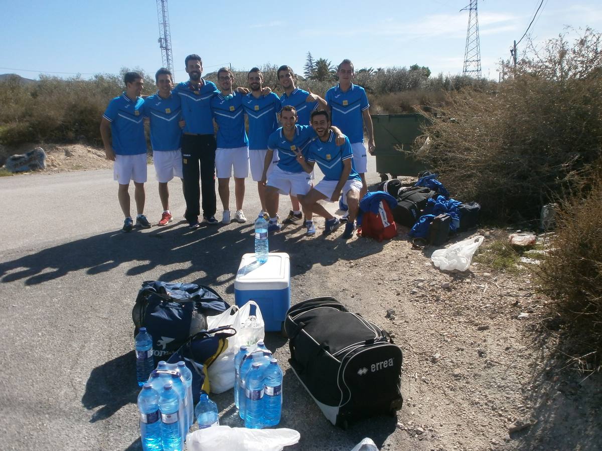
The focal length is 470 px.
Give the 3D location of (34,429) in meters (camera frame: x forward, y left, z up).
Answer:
(3.06, 1.74, -1.33)

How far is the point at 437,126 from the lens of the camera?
364 inches

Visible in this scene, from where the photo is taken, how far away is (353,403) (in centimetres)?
308

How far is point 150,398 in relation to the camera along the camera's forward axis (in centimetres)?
282

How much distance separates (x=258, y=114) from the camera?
23.6 ft

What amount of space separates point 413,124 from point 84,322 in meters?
8.20

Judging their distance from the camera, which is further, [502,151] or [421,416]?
[502,151]

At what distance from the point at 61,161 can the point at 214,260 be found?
12174 millimetres

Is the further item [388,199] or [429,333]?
[388,199]

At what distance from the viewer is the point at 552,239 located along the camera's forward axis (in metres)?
3.84

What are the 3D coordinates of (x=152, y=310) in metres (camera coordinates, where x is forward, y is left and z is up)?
(3.67, 1.16, -0.66)

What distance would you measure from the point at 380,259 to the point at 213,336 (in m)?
3.03

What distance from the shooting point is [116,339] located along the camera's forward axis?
419 centimetres

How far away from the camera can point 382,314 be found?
469cm

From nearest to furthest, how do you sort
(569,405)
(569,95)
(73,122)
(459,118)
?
(569,405) → (569,95) → (459,118) → (73,122)

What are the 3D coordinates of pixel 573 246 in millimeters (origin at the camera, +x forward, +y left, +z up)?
(3516, -2040, -156)

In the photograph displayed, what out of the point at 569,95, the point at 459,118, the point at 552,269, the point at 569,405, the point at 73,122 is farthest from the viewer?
the point at 73,122

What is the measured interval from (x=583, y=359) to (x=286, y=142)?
474cm

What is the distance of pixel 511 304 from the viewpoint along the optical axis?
13.7 feet

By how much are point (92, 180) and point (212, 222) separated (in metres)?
6.42

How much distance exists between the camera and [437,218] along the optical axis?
612 cm

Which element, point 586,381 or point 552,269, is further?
point 552,269

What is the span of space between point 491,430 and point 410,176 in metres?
8.28
